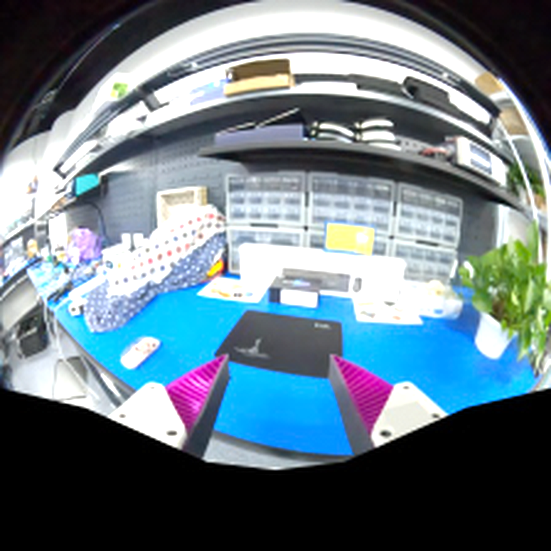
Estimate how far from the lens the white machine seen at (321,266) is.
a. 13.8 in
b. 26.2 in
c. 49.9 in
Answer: b
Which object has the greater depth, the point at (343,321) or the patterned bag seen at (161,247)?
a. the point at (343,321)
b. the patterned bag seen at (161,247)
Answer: b
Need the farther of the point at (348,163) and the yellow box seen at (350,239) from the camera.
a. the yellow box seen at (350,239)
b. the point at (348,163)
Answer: b
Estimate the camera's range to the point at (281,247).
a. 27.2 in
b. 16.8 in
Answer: a
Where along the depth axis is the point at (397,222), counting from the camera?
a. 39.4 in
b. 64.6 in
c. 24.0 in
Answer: c
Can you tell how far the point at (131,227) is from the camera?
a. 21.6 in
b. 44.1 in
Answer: b
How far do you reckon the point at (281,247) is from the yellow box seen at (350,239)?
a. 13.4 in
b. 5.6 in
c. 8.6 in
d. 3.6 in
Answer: c
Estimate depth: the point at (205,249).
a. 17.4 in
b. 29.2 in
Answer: b
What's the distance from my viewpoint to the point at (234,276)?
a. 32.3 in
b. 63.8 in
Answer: a
